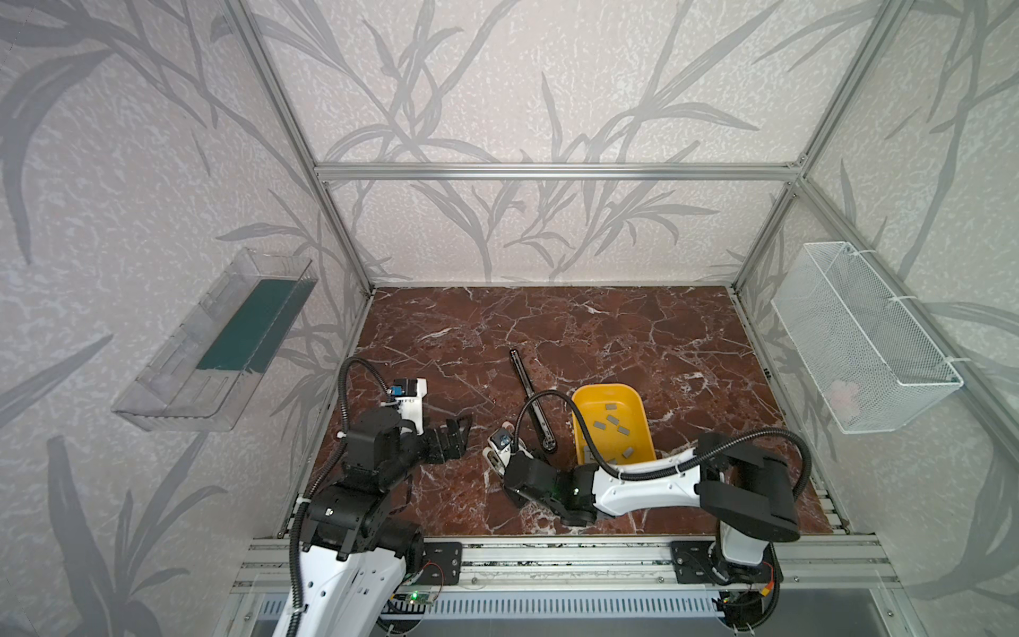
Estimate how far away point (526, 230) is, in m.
1.13
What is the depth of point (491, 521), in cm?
80.8
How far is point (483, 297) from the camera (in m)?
1.22
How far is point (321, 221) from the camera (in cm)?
103.0
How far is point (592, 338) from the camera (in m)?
1.11
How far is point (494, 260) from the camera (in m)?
1.21
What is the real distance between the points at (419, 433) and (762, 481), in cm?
48.9
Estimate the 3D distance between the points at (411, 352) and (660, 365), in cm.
68.2
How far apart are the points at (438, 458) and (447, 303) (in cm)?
64.3
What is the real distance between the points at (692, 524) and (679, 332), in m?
0.51
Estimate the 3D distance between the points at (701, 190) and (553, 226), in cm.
40.6
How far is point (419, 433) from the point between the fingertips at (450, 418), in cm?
10.5
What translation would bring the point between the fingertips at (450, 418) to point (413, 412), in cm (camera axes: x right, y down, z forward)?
-3.9, -3.3, -9.4
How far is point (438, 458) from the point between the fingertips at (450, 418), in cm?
10.8
